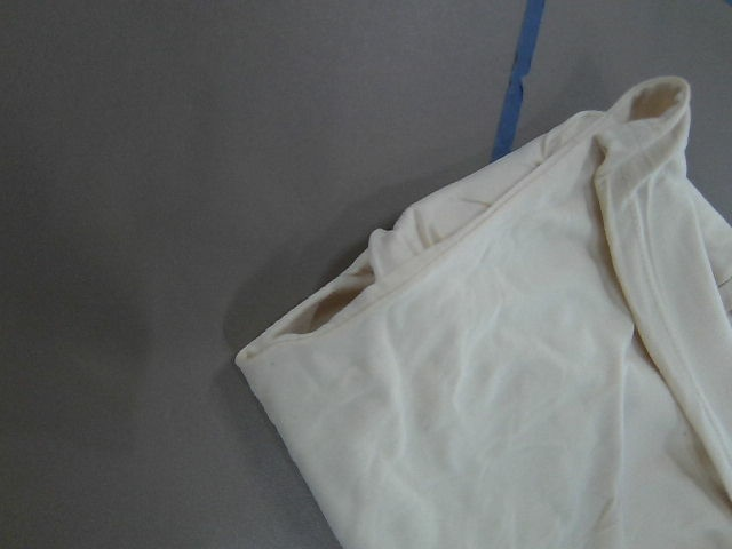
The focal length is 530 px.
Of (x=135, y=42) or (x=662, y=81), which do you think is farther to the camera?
(x=662, y=81)

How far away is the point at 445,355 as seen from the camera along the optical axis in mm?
205

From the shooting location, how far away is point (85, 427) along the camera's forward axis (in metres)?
0.18

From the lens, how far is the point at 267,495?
0.21 meters

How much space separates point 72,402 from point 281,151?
0.374ft

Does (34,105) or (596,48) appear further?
(596,48)

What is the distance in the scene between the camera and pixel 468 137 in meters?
0.23

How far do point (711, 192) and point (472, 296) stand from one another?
18.5 centimetres

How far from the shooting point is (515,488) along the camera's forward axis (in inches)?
9.40

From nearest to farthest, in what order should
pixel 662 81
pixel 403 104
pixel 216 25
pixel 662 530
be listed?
pixel 216 25
pixel 403 104
pixel 662 81
pixel 662 530

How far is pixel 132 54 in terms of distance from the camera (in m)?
0.18

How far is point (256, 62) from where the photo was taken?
0.646 ft

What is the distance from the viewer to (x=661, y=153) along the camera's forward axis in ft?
0.81

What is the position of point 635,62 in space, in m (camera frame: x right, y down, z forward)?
(0.138, -0.111, 0.273)

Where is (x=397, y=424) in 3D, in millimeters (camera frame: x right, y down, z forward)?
(12, 55, 200)

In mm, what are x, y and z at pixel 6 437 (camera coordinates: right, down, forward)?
(-116, 51, 170)

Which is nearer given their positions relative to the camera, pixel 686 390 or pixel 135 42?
pixel 135 42

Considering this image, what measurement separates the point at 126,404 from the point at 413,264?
11.1 centimetres

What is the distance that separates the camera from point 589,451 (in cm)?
26.6

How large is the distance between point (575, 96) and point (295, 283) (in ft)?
0.53

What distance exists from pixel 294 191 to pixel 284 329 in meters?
0.05

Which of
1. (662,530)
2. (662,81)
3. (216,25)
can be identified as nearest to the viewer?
(216,25)

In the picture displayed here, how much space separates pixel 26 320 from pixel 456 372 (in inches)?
5.97
